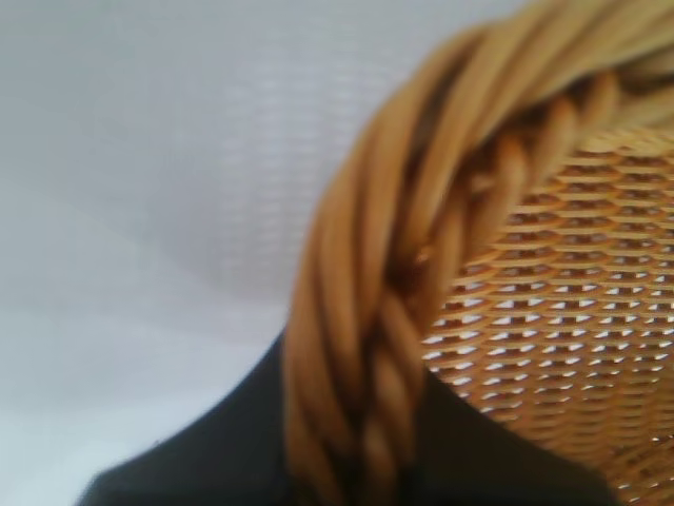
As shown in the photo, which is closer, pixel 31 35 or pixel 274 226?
pixel 31 35

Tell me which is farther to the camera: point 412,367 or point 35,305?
point 35,305

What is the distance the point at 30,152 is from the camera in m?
0.168

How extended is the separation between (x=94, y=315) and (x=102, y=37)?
93 millimetres

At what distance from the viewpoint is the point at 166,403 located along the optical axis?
213mm

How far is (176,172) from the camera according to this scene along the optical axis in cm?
18.3

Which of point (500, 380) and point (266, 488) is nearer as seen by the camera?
point (266, 488)

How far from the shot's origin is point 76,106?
0.548 ft

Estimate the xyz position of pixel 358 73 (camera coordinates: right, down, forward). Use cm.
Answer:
(0.5, -5.8, 19.0)

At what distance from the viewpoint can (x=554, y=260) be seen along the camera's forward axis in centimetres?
16.9

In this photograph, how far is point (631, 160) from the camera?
0.164 m

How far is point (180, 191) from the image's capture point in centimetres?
18.6

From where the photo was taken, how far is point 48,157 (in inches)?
6.68

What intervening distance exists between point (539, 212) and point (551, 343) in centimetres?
4.5

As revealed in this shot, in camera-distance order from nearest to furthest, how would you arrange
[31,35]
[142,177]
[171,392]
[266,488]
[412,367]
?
1. [266,488]
2. [412,367]
3. [31,35]
4. [142,177]
5. [171,392]

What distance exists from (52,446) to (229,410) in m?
0.165

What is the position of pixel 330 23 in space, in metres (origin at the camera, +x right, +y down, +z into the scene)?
(-0.004, -0.071, 0.181)

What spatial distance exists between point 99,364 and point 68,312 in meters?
0.023

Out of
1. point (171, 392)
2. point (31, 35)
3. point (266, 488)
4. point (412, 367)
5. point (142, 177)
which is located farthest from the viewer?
point (171, 392)

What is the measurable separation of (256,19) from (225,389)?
139 mm

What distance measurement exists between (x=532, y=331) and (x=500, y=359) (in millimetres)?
14

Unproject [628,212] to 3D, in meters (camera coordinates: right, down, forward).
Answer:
(0.089, -0.008, 0.172)

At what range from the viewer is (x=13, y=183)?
0.556 ft
